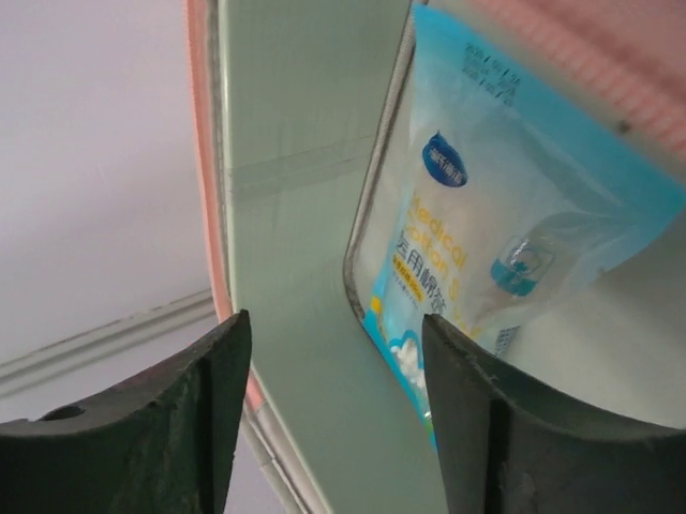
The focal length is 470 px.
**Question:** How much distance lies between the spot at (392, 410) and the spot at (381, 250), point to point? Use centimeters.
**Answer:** approximately 8.6 centimeters

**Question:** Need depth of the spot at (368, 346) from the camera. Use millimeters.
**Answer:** approximately 269 millimeters

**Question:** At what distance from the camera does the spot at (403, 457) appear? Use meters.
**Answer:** approximately 0.232 meters

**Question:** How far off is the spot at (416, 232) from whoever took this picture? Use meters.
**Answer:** approximately 0.183 meters

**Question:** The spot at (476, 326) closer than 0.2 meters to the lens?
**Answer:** yes

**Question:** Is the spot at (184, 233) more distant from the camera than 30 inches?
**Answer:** no

